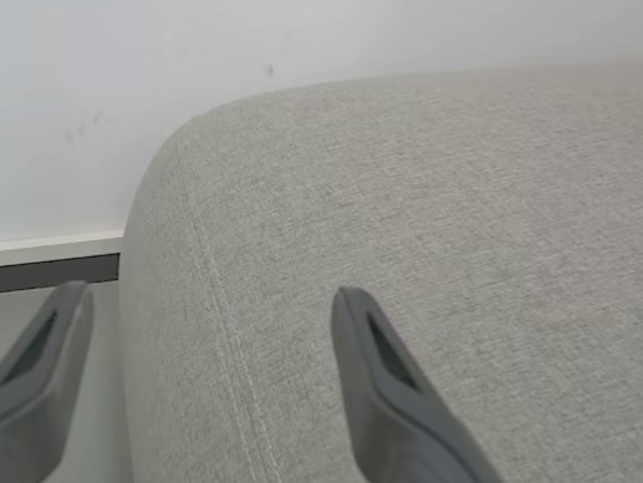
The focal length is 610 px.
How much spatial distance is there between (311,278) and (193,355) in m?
0.06

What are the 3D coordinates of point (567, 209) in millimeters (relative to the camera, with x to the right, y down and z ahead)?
(99, -13, 269)

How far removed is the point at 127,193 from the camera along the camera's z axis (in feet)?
2.14

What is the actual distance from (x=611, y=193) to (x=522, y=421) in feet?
0.42

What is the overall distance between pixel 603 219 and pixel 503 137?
0.241 ft

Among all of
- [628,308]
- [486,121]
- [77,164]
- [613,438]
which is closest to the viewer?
[613,438]

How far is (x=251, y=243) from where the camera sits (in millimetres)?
270

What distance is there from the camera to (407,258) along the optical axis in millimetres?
248

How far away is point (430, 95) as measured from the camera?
368mm

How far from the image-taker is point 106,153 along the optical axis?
616 millimetres

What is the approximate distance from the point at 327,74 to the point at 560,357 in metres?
0.49

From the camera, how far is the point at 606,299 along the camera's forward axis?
22.7 cm

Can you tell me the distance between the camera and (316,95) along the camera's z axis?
1.244ft

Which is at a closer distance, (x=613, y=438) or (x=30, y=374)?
(x=30, y=374)

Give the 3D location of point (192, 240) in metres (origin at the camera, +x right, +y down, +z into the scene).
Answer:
(-0.064, -0.001, 0.291)

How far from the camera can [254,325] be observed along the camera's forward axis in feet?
0.78

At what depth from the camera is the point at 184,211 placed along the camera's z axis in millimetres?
308

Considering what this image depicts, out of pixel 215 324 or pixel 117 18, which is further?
pixel 117 18

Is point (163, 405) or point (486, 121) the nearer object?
point (163, 405)

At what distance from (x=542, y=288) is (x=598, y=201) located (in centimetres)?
6.4

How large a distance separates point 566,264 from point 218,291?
5.32 inches

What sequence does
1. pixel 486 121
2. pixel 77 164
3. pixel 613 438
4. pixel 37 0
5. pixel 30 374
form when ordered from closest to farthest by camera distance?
pixel 30 374, pixel 613 438, pixel 486 121, pixel 37 0, pixel 77 164

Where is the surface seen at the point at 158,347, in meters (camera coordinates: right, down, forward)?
(-0.075, 0.049, 0.271)
